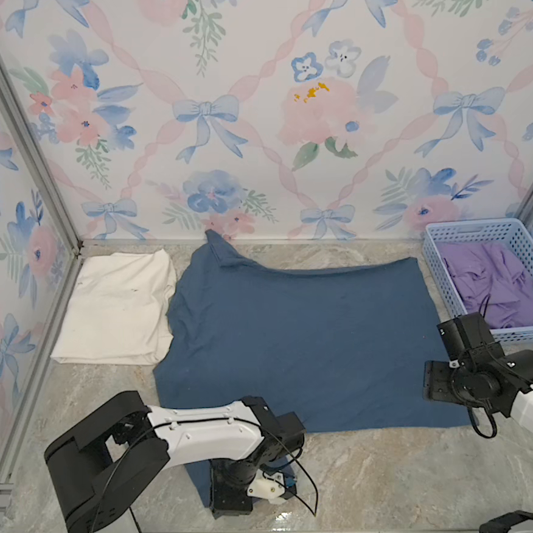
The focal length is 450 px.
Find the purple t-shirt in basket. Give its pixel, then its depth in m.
(484, 275), 1.131 m
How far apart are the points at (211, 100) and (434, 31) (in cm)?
45.4
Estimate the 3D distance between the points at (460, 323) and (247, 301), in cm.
56.6
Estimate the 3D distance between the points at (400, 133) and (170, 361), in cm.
72.2
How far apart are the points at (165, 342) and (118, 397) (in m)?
0.537
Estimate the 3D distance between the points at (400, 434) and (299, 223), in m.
0.597
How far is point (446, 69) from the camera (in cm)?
91.8
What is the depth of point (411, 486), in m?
0.843
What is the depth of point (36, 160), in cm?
103.4
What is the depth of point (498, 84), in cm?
93.1
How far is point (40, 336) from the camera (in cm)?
110.4
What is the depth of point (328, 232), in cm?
125.4
